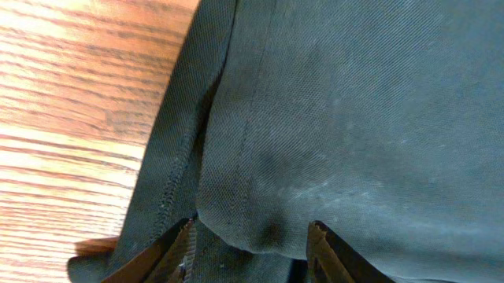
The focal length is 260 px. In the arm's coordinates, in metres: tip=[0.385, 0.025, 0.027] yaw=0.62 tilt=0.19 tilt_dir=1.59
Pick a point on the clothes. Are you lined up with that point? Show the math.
Clothes: pixel (354, 118)
Where the gripper would land: (244, 200)
Error right in the picture ≈ 0.053 m
Error up in the picture ≈ 0.036 m
Picture right, in the arm's axes = (cos(yaw), sin(yaw)) = (cos(0.62), sin(0.62)) = (0.814, 0.581)
Picture up, in the arm's axes = (-sin(yaw), cos(yaw)) = (-0.581, 0.814)
Move = error right × picture right + error up × picture up = 0.053 × (0.814, 0.581) + 0.036 × (-0.581, 0.814) = (0.022, 0.060) m
Goal = tip + move = (0.385, 0.025) + (0.022, 0.060) = (0.407, 0.085) m
Distance to move = √(0.022² + 0.060²) = 0.064 m
Lined up (within 0.02 m)? 0.064 ≥ 0.02, so no
